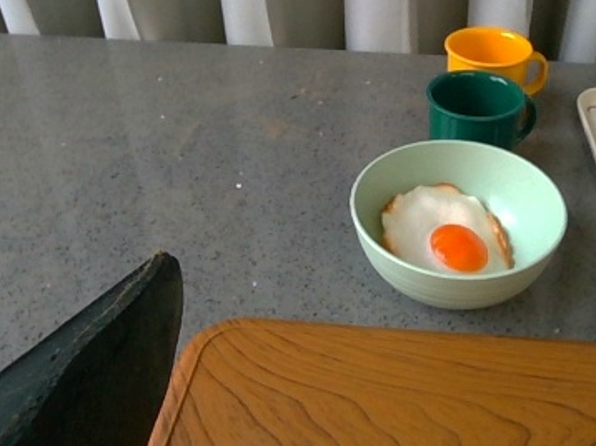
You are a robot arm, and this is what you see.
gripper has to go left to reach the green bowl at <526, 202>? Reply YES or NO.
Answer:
NO
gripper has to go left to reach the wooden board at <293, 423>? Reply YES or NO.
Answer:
YES
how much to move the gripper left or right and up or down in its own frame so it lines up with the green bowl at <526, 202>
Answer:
right: 8.4 centimetres and down: 18.2 centimetres
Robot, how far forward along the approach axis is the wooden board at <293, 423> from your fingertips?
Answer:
around 13.2 centimetres
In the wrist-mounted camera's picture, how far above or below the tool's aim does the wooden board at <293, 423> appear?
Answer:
down: 21.3 centimetres
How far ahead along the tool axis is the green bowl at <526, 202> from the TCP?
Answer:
around 27.4 centimetres
